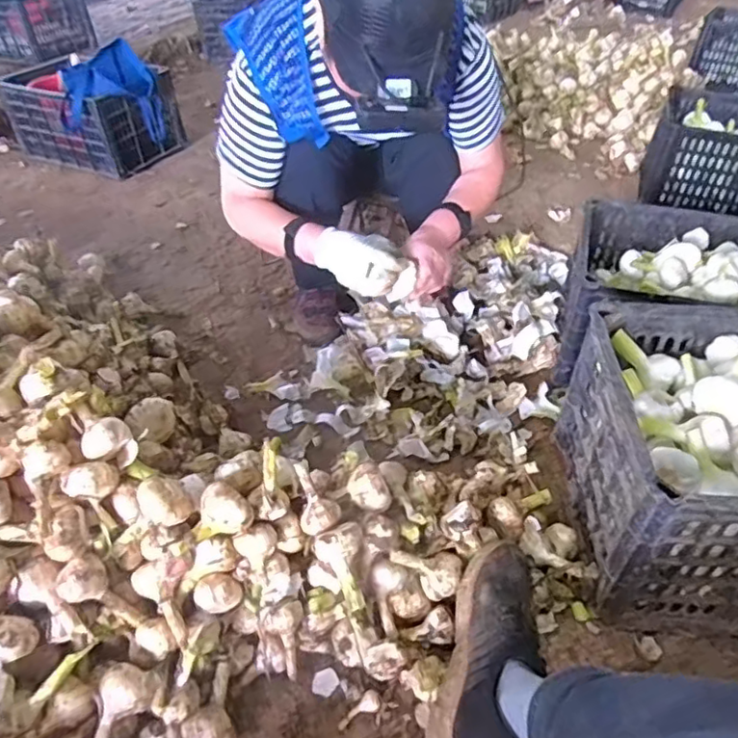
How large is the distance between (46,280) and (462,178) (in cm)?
79.0

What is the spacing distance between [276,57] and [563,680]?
33.34 inches

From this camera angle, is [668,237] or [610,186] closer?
[668,237]

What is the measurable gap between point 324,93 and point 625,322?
541 mm

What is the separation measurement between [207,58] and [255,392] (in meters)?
1.947

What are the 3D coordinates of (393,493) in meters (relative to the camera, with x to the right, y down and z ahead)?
(0.031, 0.160, 0.780)

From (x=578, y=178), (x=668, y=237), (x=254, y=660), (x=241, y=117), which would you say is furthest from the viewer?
(x=578, y=178)

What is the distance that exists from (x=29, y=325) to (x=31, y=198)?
3.252 feet

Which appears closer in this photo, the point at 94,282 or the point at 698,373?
the point at 698,373

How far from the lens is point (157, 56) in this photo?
7.733ft

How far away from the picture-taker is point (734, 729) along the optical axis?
40.0cm

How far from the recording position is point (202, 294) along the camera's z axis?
4.179 ft

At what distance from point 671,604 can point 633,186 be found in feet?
4.002

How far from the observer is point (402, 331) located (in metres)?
1.125

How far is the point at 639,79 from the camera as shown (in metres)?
1.762

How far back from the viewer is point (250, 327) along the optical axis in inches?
47.26

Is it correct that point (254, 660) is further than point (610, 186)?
No

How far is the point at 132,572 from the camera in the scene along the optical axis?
2.204 feet

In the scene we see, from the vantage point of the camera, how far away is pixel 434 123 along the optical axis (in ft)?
2.419

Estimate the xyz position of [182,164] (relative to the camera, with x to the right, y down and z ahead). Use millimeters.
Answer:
(-541, -594, 1764)

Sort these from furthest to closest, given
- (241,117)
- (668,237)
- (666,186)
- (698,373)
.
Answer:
(666,186) > (668,237) > (241,117) > (698,373)

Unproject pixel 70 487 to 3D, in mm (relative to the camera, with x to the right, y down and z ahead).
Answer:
(-310, 124, 632)

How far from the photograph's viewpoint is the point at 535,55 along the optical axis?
77.31 inches
